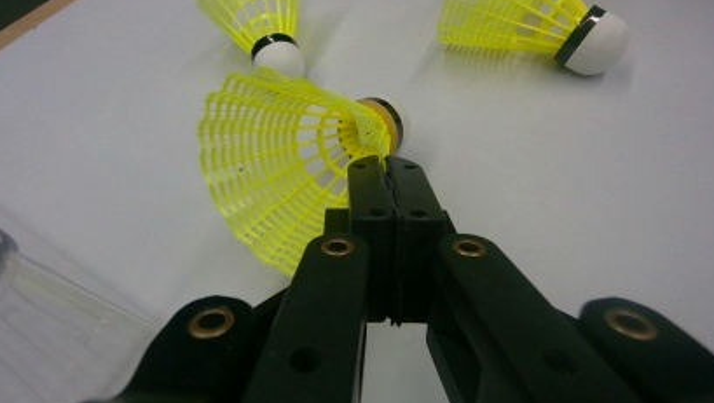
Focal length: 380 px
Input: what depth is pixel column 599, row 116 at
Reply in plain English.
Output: 0.171 metres from the camera.
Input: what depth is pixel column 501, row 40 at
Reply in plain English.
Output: 0.183 metres from the camera.
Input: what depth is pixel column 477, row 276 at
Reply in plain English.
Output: 0.069 metres from the camera.
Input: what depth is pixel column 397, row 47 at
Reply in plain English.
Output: 0.220 metres from the camera.
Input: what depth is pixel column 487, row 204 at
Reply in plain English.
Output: 0.153 metres from the camera.
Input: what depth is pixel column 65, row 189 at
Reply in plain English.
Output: 0.193 metres from the camera.
